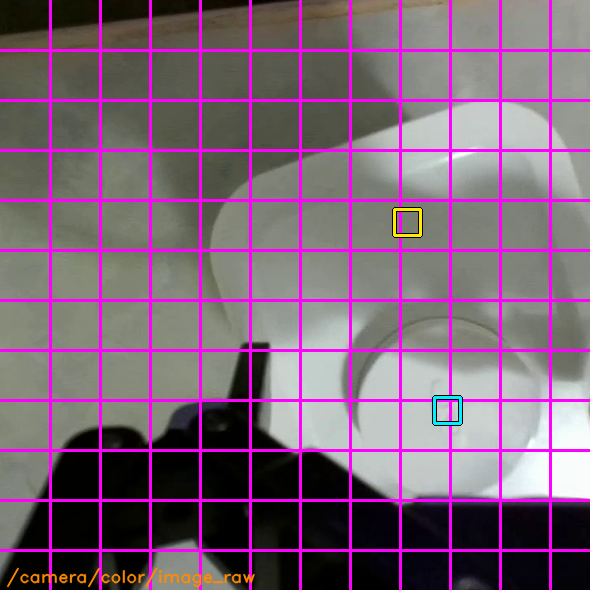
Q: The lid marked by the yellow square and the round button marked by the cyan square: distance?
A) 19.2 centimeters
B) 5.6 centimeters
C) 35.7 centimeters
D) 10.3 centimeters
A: B)
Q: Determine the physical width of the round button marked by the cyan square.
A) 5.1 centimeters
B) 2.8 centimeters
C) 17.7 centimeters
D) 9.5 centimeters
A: A)
